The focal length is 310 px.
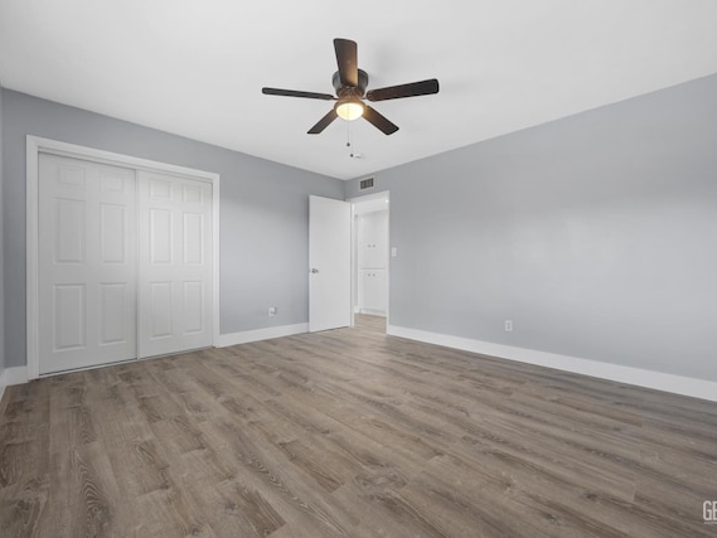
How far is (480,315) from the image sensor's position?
384 centimetres

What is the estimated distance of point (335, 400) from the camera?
2411mm

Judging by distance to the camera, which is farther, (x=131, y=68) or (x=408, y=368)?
(x=408, y=368)

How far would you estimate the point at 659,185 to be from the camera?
2.74 meters

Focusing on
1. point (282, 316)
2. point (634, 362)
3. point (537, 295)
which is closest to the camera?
point (634, 362)

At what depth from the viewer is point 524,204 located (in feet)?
11.5

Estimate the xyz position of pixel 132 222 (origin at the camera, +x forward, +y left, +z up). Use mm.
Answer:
(3321, 2439, 503)

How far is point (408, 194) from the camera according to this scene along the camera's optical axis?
459 cm

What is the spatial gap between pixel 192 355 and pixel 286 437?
2.25 metres

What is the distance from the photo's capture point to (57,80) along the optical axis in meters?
2.51

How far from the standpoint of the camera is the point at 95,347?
3.09m

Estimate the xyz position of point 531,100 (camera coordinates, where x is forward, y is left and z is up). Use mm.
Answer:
(2893, -1552, 1524)

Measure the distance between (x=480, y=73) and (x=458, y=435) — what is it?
2.63m

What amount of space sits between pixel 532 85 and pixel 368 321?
449 cm

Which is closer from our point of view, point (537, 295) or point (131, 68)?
point (131, 68)

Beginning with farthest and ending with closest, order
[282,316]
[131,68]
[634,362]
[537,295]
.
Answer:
1. [282,316]
2. [537,295]
3. [634,362]
4. [131,68]

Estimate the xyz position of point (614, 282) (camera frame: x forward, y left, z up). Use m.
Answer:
(2.95, -2.33, -0.13)

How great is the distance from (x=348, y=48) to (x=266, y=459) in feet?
7.69

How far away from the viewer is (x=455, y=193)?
161 inches

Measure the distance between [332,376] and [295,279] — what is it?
6.98 feet

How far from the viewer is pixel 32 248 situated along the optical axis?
8.93 ft

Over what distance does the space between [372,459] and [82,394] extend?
7.84 feet

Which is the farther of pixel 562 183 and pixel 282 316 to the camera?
pixel 282 316
